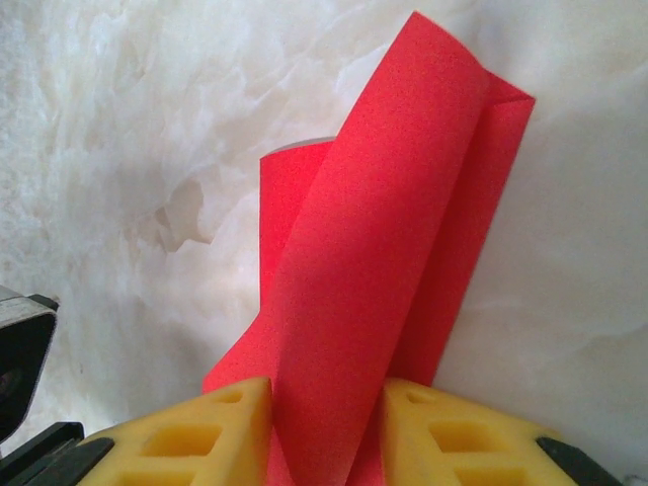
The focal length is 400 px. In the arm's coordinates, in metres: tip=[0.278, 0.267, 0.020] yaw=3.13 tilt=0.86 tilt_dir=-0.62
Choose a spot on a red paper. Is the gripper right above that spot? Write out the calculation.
Red paper: pixel (377, 215)
Going straight down, the gripper lands at: (326, 397)
Error right in the image ≈ 0.015 m
Error up in the image ≈ 0.041 m
Image right, in the arm's axes = (cos(yaw), sin(yaw)) = (cos(3.13), sin(3.13)) = (-1.000, 0.012)
Image up, in the arm's axes = (-sin(yaw), cos(yaw)) = (-0.012, -1.000)
Move = error right × image right + error up × image up = 0.015 × (-1.000, 0.012) + 0.041 × (-0.012, -1.000) = (-0.015, -0.041) m
Target = tip + move = (0.278, 0.267) + (-0.015, -0.041) = (0.263, 0.226) m
Length of the move = √((-0.015)² + (-0.041)²) = 0.044 m
Lined up (within 0.02 m)? 0.044 ≥ 0.02, so no
